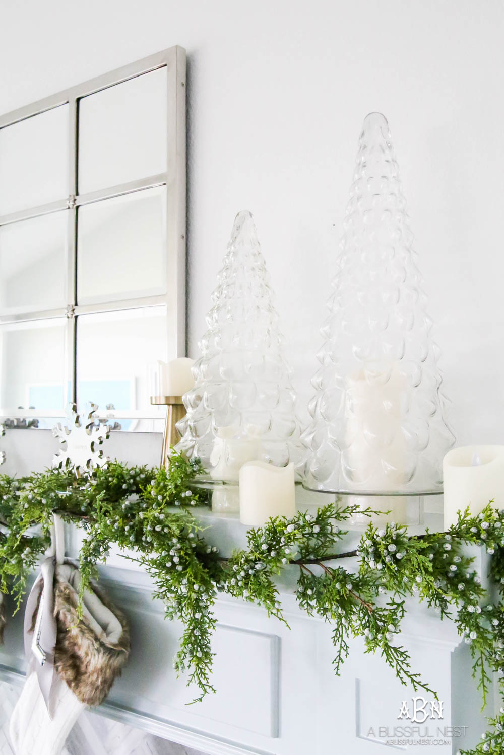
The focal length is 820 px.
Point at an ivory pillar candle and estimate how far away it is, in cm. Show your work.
Location: (377, 440)
Edge pixels: (374, 374), (381, 522)
Span in pixels = √((381 - 374)² + (522 - 374)²) = 148 px
True span ≈ 20.4 cm
Distance from the camera = focal length × true span / span in pixels = 820 × 20.4 / 148 = 113.0 cm
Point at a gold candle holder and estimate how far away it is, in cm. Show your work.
Location: (169, 423)
Edge pixels: (167, 468), (171, 395)
Span in pixels = √((171 - 167)² + (468 - 395)²) = 73 px
True span ≈ 12.4 cm
Distance from the camera = focal length × true span / span in pixels = 820 × 12.4 / 73 = 139.3 cm
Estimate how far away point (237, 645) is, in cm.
127.9
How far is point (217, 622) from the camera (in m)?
1.299
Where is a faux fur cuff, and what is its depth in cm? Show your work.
Location: (87, 646)
Edge pixels: (66, 581), (101, 700)
Span in pixels = √((101 - 66)² + (700 - 581)²) = 124 px
True span ≈ 19.9 cm
Distance from the camera = focal length × true span / span in pixels = 820 × 19.9 / 124 = 131.6 cm
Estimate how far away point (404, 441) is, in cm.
113.3
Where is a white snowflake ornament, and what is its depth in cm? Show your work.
Location: (81, 441)
Edge pixels: (78, 475), (86, 404)
Span in pixels = √((86 - 78)² + (475 - 404)²) = 71 px
True span ≈ 12.3 cm
Distance from the camera = focal length × true span / span in pixels = 820 × 12.3 / 71 = 142.1 cm
